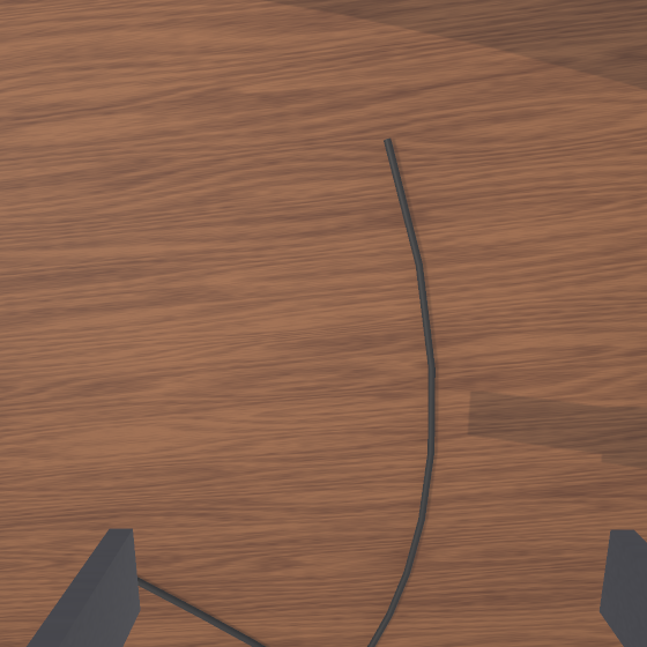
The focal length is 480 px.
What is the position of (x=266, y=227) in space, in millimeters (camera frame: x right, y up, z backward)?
(-27, 45, -225)

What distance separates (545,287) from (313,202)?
0.377ft

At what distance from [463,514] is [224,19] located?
26.0 cm

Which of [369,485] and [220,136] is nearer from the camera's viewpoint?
[220,136]

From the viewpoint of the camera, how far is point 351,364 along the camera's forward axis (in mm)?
236

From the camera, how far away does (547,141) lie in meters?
0.213

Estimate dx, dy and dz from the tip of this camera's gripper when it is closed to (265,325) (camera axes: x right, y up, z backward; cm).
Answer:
(-3.9, 5.5, -12.4)

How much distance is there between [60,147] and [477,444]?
0.244m

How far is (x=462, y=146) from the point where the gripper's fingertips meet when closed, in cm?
17.8

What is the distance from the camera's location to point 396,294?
0.229 m

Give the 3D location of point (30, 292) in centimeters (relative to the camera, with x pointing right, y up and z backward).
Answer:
(-14.3, 1.5, -23.6)

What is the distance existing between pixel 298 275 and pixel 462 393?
0.323ft

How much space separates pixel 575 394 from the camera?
235 millimetres

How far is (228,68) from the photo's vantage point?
0.212m

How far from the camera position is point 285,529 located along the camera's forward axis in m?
0.256

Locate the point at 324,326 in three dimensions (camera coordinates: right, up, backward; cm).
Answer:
(0.0, -0.1, -23.3)

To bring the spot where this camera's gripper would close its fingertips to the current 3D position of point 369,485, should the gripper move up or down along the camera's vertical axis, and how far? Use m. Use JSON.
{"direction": "down", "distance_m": 0.027}

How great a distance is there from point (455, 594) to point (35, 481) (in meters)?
0.232

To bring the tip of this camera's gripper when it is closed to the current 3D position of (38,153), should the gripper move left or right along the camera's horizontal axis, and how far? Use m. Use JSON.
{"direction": "left", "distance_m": 0.141}

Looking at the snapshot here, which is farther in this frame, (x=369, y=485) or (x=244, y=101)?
(x=369, y=485)

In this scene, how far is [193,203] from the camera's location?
0.224 metres

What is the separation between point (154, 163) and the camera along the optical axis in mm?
221

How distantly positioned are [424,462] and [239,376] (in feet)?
0.338

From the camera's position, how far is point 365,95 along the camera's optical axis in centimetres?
21.2
